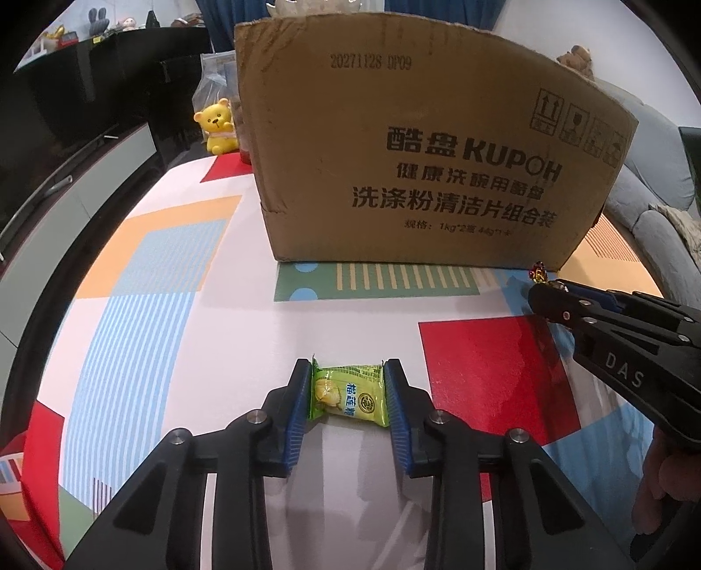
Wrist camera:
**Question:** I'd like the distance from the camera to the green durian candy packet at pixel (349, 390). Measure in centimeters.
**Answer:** around 11.1 centimeters

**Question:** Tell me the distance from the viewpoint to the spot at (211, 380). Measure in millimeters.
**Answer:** around 130 millimeters

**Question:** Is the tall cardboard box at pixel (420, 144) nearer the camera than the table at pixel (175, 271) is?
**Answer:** yep

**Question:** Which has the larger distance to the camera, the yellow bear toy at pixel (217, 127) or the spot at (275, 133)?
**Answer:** the yellow bear toy at pixel (217, 127)

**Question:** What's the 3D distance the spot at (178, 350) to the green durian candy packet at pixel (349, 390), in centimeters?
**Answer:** around 10.9 centimeters

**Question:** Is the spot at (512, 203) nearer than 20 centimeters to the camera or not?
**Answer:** yep

